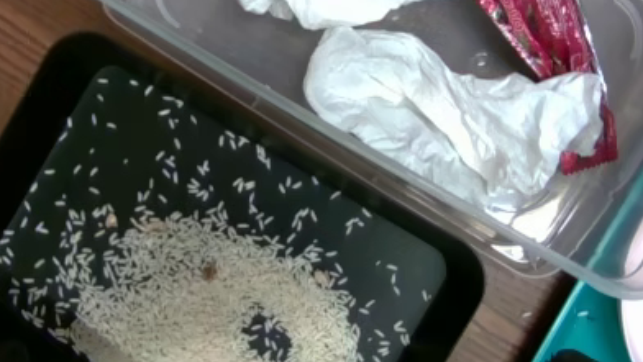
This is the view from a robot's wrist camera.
Query: Estimate how far from the lens the surface at column 410, row 125 is.
a: 21.5 centimetres
b: 43.6 centimetres
c: 30.6 centimetres
Result: c
Query: What's the depth to the surface at column 378, row 307?
a: 18.5 centimetres
b: 32.0 centimetres
Result: b
Query: Checking: how far is the surface at column 527, row 321 from the surface at column 378, row 307?
a: 8.9 centimetres
b: 12.5 centimetres
c: 24.5 centimetres
d: 17.5 centimetres
Result: a
Query: Distance from the surface at column 179, row 84 to the surface at column 140, row 356?
a: 16.6 centimetres
b: 10.6 centimetres
Result: a
Query: how about the surface at column 179, row 84, is it farther than 20 centimetres from the camera
a: Yes
b: No
Result: a
Query: distance camera the surface at column 105, row 115
a: 64.4 centimetres
b: 32.1 centimetres
Result: b
